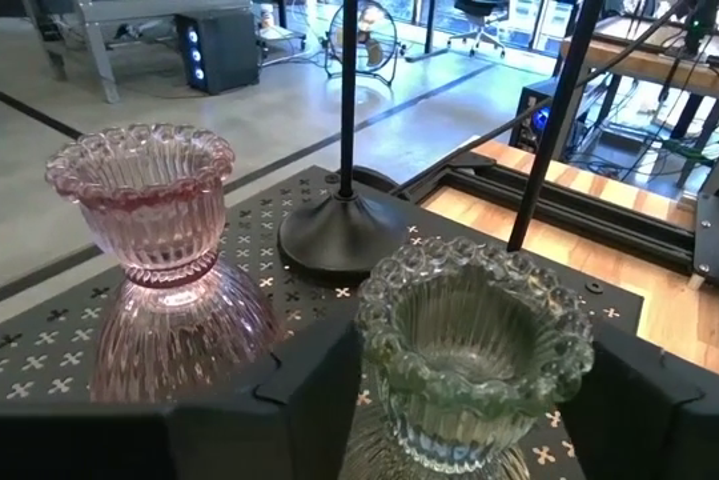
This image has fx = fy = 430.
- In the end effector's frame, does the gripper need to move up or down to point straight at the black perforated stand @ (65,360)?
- down
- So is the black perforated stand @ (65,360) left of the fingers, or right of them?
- left
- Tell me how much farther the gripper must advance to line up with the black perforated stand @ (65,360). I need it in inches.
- 1.5 inches
